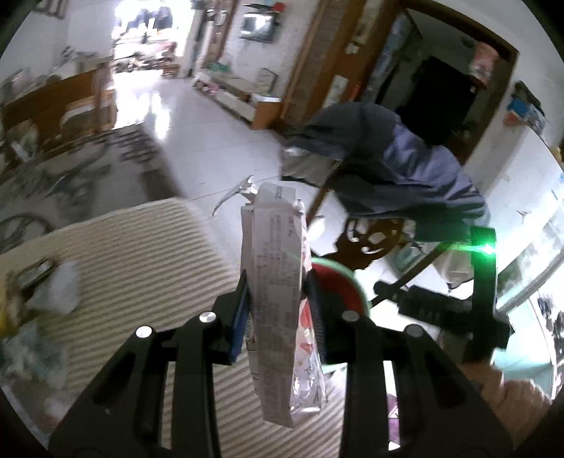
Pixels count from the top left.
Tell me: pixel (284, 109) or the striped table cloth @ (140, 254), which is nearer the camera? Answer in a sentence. Of the two, pixel (284, 109) and the striped table cloth @ (140, 254), the one nearest the camera is the striped table cloth @ (140, 254).
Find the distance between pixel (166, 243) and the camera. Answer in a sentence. Along the camera's viewing axis, pixel (166, 243) is 29.7 centimetres out.
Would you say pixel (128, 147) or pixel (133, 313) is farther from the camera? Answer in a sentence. Ranking pixel (128, 147) and pixel (133, 313) by depth, the farther comes out as pixel (128, 147).
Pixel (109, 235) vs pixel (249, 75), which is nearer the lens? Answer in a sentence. For pixel (109, 235) versus pixel (249, 75), closer to the camera is pixel (109, 235).
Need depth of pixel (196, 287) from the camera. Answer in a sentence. Pixel (196, 287) sits 26.7 centimetres from the camera.
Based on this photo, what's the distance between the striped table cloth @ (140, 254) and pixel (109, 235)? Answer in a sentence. A string stretched from the striped table cloth @ (140, 254) to pixel (109, 235) would measure 7.2 centimetres.
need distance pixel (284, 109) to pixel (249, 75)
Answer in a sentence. The real-world distance between pixel (284, 109) and pixel (249, 75) is approximately 97.6 centimetres.
